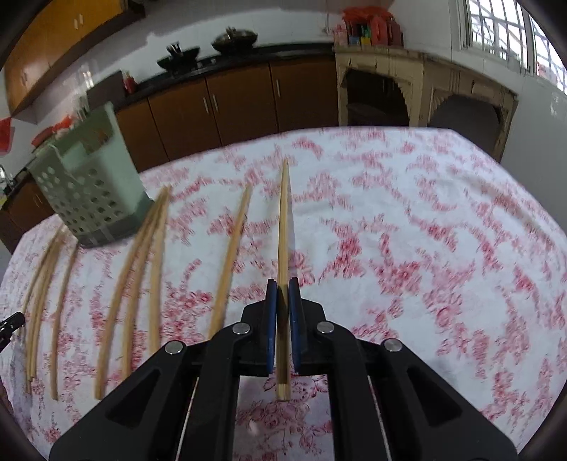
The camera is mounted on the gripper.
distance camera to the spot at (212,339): 70 millimetres.
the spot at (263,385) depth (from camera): 105 millimetres.
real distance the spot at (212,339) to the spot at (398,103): 1594 millimetres.
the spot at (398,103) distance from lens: 1128 millimetres.
